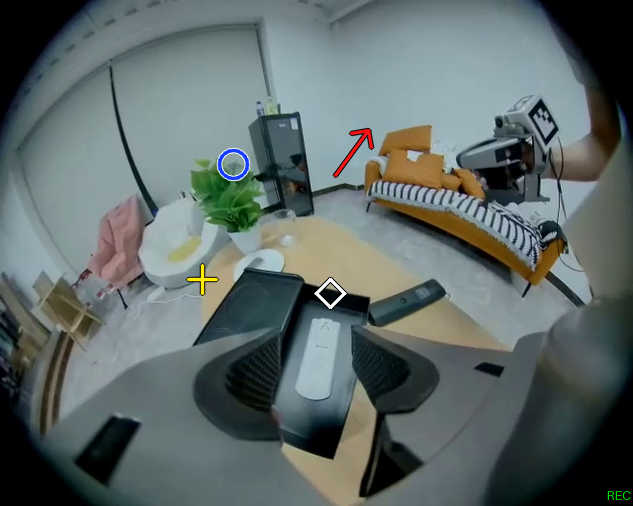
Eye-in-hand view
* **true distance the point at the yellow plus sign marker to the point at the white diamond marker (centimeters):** 126.8
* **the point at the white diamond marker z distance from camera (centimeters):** 27.4
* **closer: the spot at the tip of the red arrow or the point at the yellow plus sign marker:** point at the yellow plus sign marker
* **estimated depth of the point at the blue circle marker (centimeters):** 41.0
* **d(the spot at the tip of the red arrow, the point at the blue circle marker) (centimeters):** 209.9
